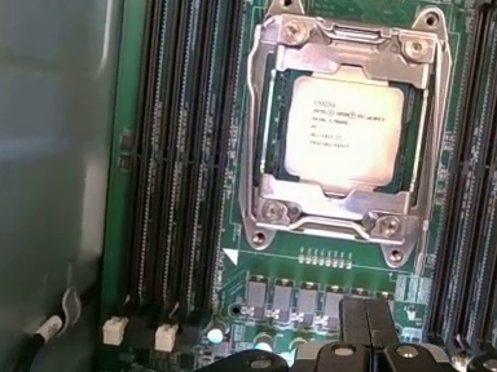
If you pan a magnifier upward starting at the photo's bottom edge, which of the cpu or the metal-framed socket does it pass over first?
the cpu

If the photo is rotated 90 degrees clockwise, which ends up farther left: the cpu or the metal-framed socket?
the cpu

